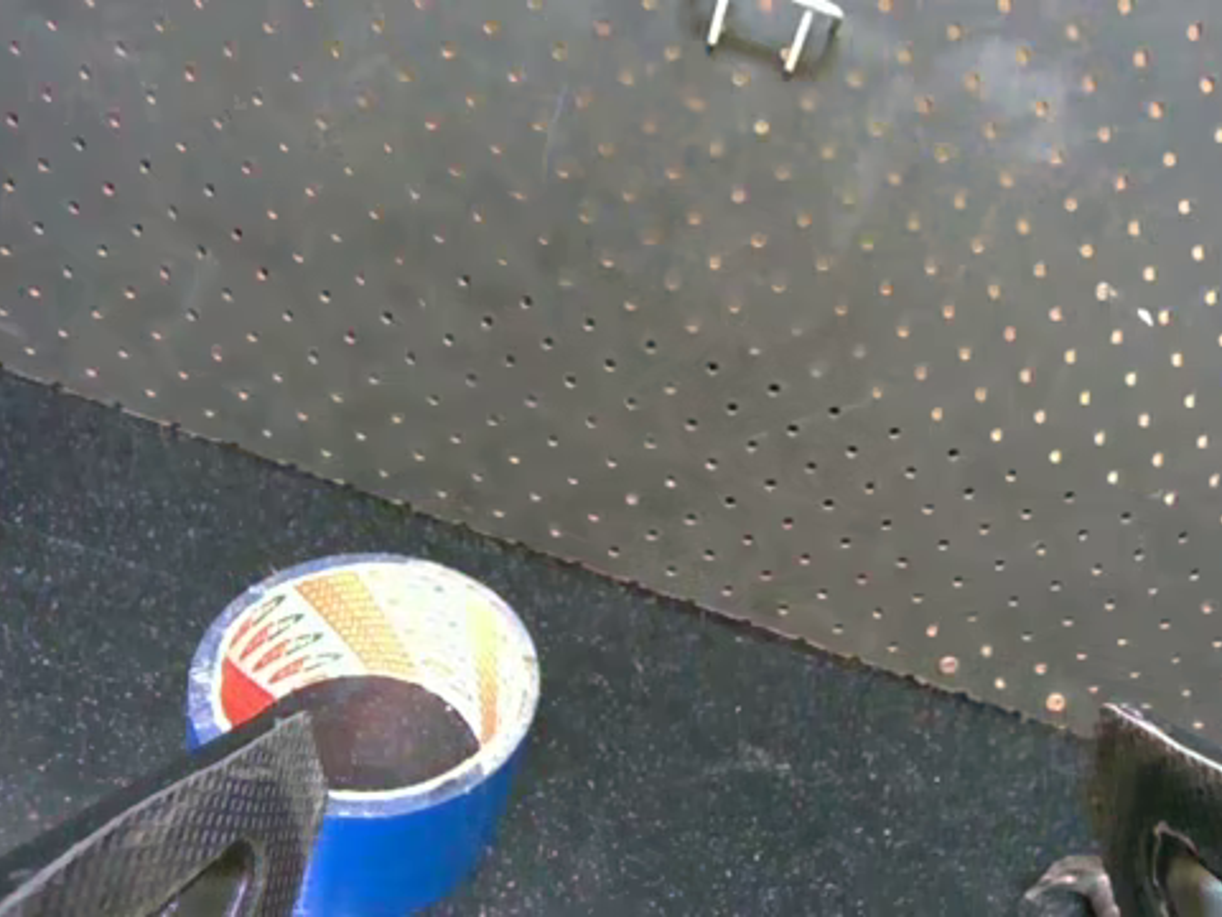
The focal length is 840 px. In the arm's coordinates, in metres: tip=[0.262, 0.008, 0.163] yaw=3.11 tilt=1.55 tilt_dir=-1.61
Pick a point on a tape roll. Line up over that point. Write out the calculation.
Tape roll: pixel (365, 714)
Spot straight below the gripper: below the picture
Error right in the picture ~ -0.066 m
Error up in the picture ~ 0.121 m
Picture right, in the arm's axes = (cos(yaw), sin(yaw)) = (cos(3.11), sin(3.11)) = (-1.000, 0.032)
Picture up, in the arm's axes = (-sin(yaw), cos(yaw)) = (-0.032, -1.000)
Move = error right * picture right + error up * picture up = -0.066 * (-1.000, 0.032) + 0.121 * (-0.032, -1.000) = (0.062, -0.123) m
Goal = tip + move = (0.262, 0.008) + (0.062, -0.123) = (0.324, -0.115) m
Distance to move = sqrt(0.062**2 + (-0.123)**2) = 0.138 m
Already lined up (within 0.02 m)? 0.138 >= 0.02, so no
